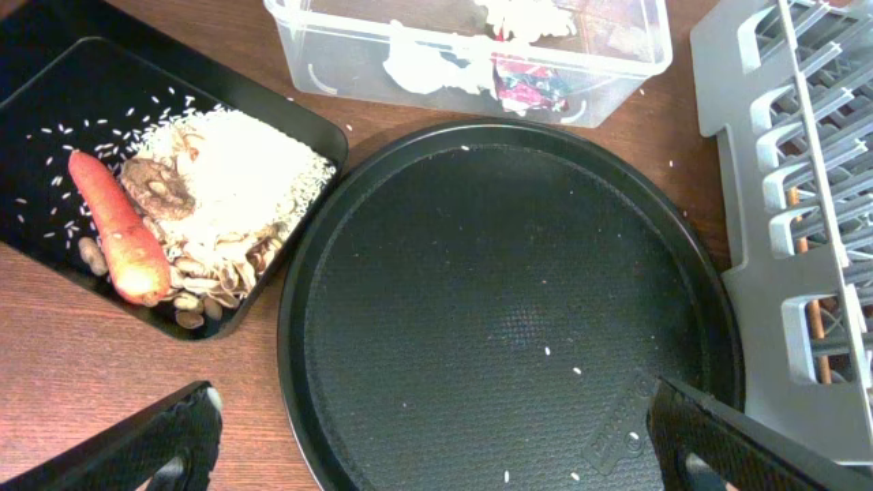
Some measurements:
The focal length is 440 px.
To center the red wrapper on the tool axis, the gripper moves 7.7 cm right and 3.2 cm up.
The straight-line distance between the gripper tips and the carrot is 29.0 cm.
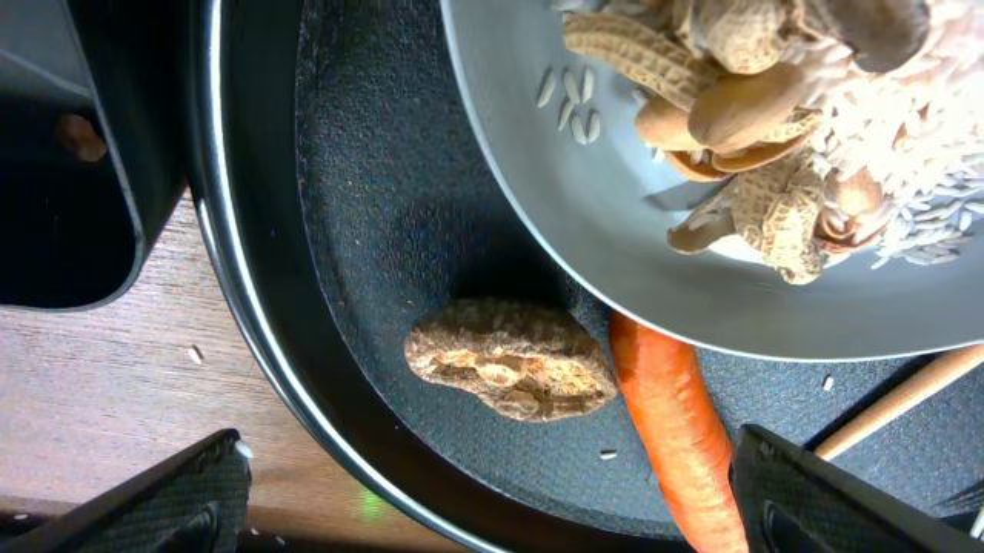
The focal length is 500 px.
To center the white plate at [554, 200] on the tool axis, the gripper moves 1.4 cm right and 3.9 cm up.
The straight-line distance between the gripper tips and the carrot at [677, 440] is 7.1 cm.
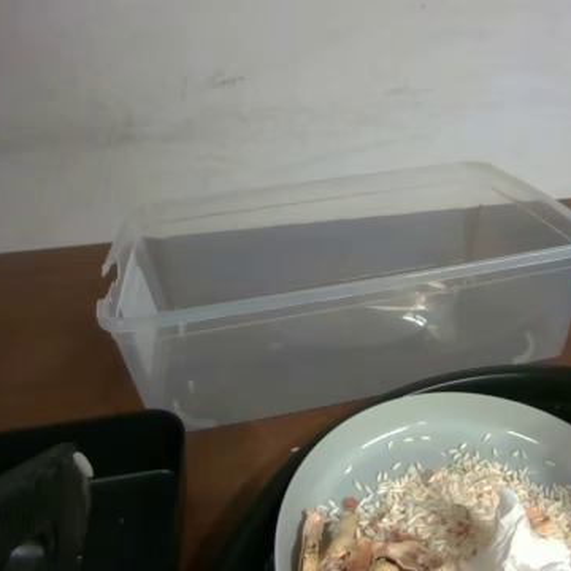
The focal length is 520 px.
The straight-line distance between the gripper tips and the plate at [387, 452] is 21.3 cm.
